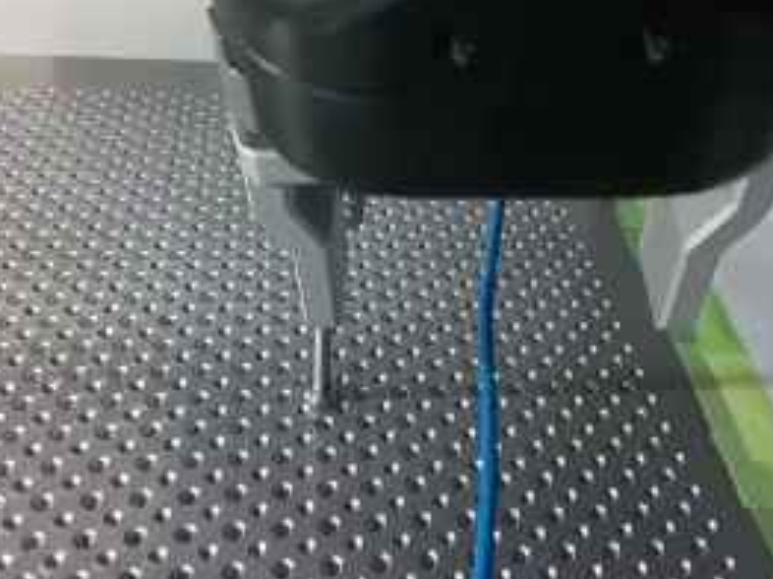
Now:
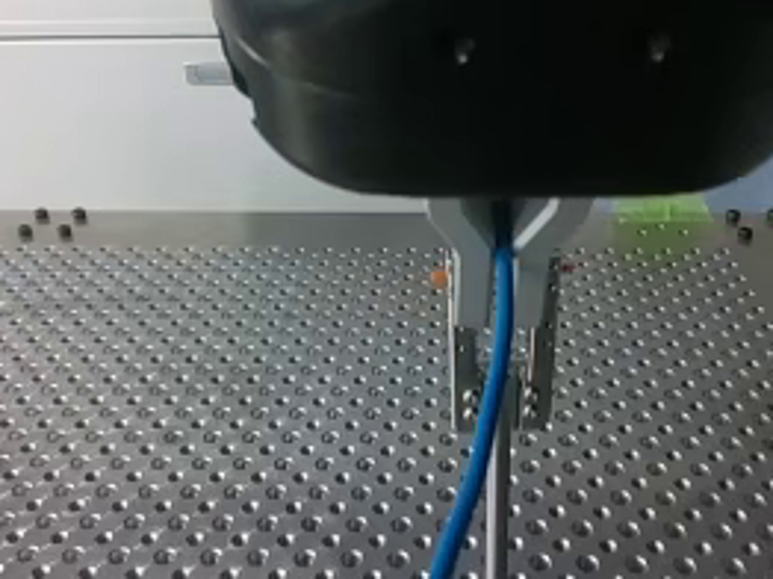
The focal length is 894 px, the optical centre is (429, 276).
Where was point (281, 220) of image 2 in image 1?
[110, 65]
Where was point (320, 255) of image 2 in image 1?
[151, 100]
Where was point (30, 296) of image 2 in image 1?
out of view
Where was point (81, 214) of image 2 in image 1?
out of view
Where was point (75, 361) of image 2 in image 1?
out of view
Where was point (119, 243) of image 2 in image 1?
out of view
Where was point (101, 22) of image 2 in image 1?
out of view
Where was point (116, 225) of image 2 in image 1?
out of view
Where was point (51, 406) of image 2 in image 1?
out of view
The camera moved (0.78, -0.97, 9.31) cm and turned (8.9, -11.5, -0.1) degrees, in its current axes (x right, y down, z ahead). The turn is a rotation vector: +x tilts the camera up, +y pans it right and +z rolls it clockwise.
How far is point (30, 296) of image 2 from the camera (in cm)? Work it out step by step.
Match in image 1: out of view, so can't triangulate
Depth ≈ 58.6 cm
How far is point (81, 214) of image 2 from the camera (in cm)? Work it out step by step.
Match in image 1: out of view, so can't triangulate
Depth ≈ 70.1 cm
